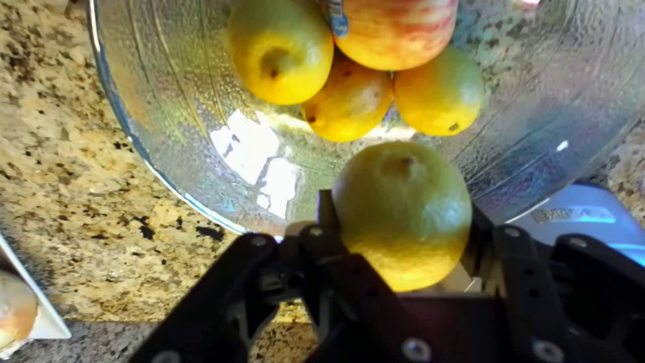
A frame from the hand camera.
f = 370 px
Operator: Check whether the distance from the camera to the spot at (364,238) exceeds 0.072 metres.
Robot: yes
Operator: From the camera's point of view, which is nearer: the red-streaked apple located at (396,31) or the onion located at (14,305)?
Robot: the red-streaked apple
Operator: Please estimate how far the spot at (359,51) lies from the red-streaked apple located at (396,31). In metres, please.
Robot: approx. 0.023 metres
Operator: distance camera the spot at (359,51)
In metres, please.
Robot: approx. 0.201 metres
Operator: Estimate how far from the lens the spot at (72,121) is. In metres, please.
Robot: approx. 0.300 metres
